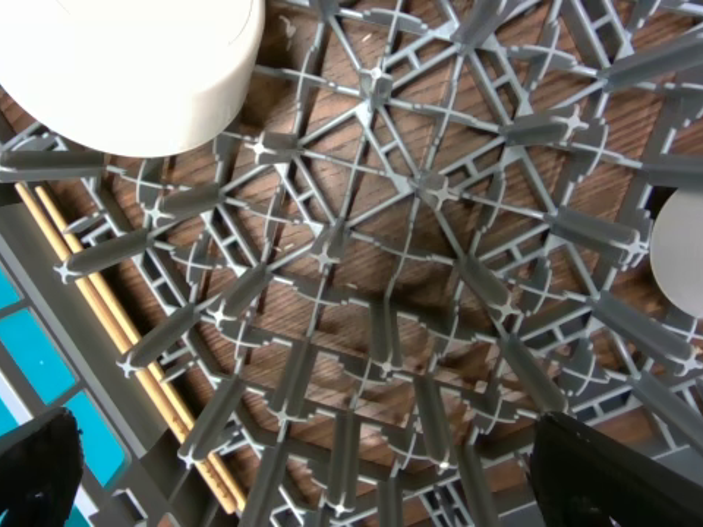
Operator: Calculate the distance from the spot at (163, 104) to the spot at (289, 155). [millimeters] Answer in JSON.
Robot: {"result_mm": 84}
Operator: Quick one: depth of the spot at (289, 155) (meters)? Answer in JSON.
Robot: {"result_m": 0.250}
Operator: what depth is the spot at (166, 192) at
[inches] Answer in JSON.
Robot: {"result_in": 10.8}
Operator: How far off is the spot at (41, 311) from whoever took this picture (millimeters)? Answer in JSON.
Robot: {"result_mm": 240}
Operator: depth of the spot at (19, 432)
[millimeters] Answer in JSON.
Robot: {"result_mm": 75}
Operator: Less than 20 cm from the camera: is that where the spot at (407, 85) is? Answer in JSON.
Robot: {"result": false}
